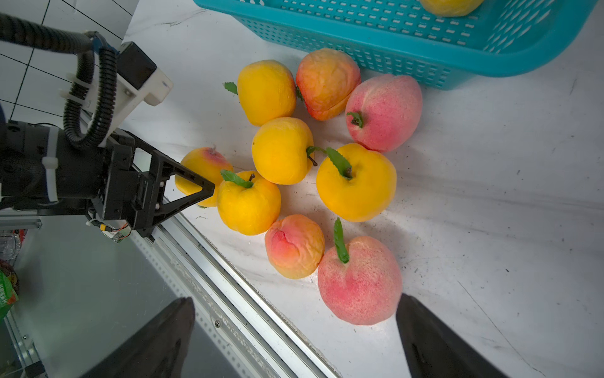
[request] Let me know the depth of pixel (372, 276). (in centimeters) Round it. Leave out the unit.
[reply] 18
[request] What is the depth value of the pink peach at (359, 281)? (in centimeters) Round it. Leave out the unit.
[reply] 18
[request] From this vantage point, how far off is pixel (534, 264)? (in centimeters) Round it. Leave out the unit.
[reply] 20
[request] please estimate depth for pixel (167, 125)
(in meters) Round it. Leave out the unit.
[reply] 0.40
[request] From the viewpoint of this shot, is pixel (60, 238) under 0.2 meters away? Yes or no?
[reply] no
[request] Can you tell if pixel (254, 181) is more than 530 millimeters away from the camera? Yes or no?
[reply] no
